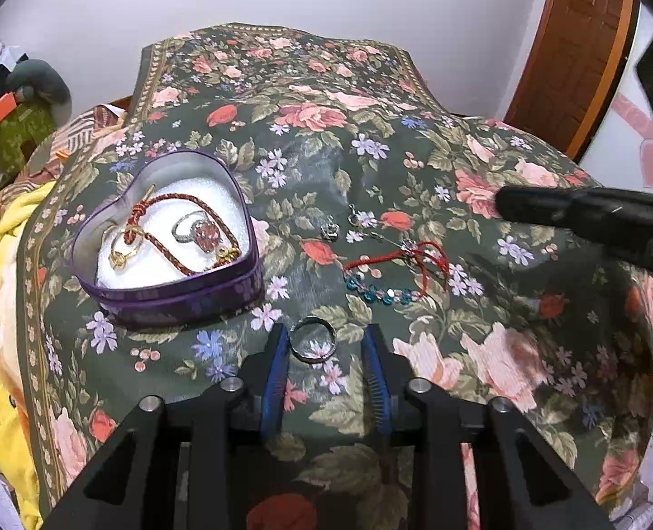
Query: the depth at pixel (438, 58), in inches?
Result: 50.5 inches
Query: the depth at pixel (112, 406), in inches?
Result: 3.3 inches
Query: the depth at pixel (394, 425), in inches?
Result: 2.4 inches
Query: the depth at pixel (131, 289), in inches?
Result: 3.7 inches
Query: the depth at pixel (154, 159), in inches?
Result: 5.3 inches
